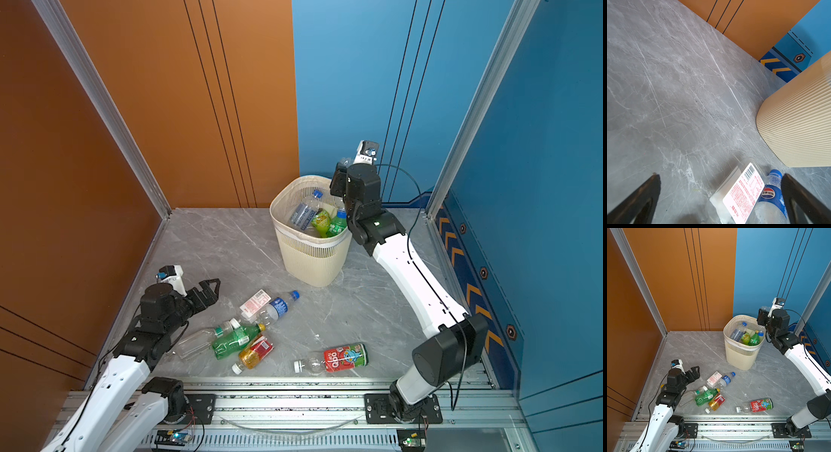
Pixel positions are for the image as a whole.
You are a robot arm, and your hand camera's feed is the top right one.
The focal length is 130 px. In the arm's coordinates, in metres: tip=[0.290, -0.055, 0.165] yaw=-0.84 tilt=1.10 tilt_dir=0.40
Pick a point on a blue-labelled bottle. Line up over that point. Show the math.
Blue-labelled bottle: at (769, 194)
Where the gripper would land: (668, 186)
Gap right in the picture ~ 0.178 m
Gap up in the picture ~ -0.013 m
Picture right, in the arm's axes = (cos(yaw), sin(yaw)) = (cos(-0.84), sin(-0.84)) = (0.667, -0.745)
Picture up, in the arm's axes = (-sin(yaw), cos(yaw)) = (0.745, 0.667)
Move = gap right * picture right + gap up * picture up = 0.178 * (0.667, -0.745) + (-0.013) * (0.745, 0.667) = (0.109, -0.141) m
Goal = tip + move = (0.290, -0.055) + (0.109, -0.141) = (0.399, -0.196) m
Distance to move = sqrt(0.109**2 + (-0.141)**2) = 0.178 m
Lined up before moving (within 0.02 m)? 0.178 >= 0.02, so no
